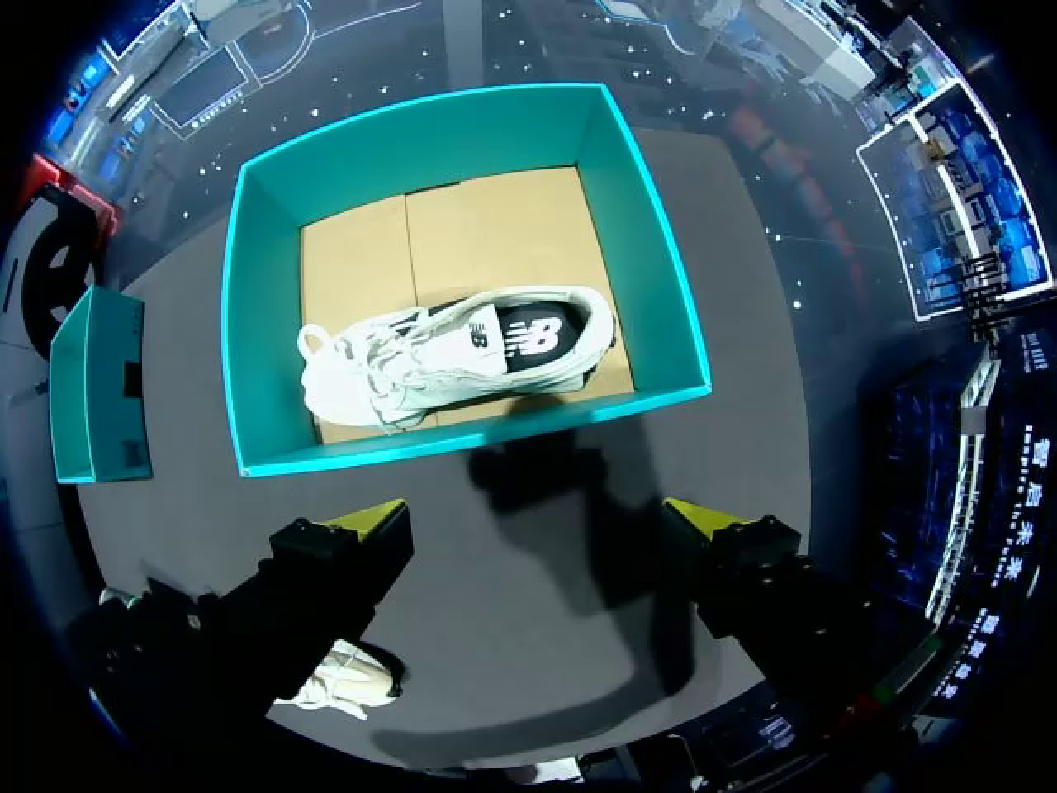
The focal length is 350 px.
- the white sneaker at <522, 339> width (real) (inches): 2.8
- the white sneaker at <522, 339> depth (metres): 0.306
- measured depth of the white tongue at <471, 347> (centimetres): 25.3
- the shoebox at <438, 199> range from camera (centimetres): 35.7
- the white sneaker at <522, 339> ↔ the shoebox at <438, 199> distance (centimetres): 20.8
